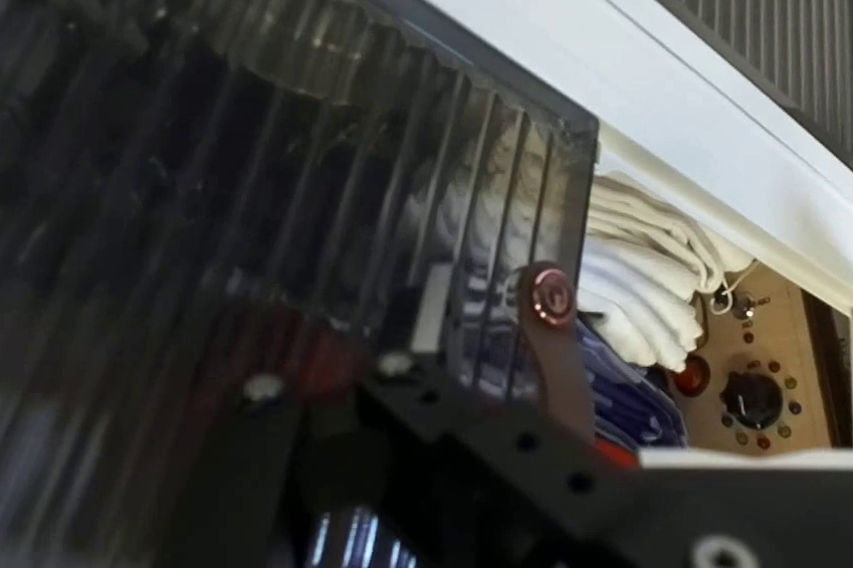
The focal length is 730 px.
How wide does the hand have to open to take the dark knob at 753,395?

Approximately 3.0 cm.

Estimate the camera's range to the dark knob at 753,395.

Approximately 38.0 cm.

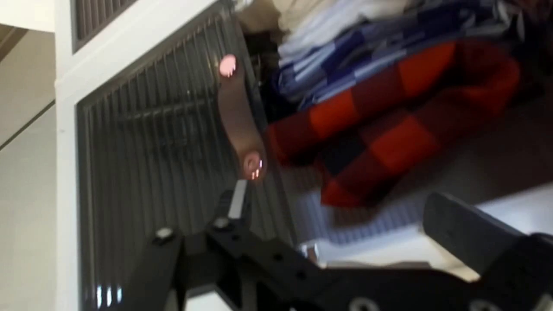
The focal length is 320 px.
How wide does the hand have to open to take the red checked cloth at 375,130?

Approximately 8.1 cm.

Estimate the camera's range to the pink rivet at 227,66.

Approximately 23.1 cm.

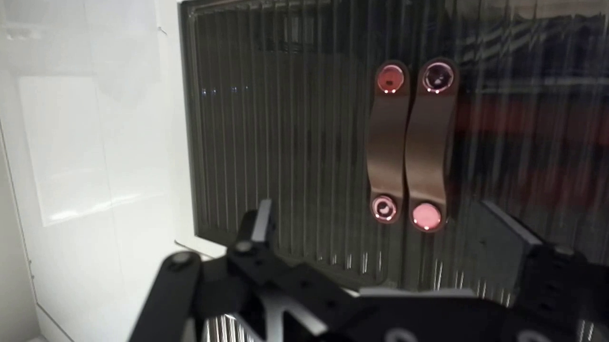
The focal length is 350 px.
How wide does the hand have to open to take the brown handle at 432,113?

Approximately 2.1 cm.

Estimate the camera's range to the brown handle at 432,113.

Approximately 18.3 cm.

